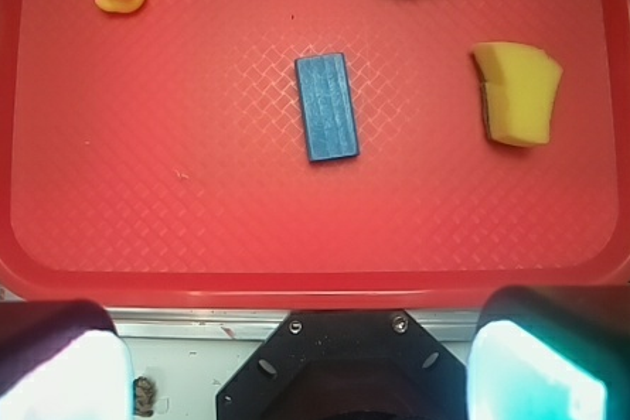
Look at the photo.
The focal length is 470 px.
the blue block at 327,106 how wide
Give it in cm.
Probably around 2.9 cm.
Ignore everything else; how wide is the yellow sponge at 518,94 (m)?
Probably around 0.039 m.
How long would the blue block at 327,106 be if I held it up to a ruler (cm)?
Approximately 6.1 cm.
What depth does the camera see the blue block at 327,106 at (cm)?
The camera is 27.0 cm from the blue block at 327,106.
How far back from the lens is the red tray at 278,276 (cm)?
Somewhere near 27.3 cm.
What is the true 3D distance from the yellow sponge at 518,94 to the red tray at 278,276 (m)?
Just about 0.169 m.
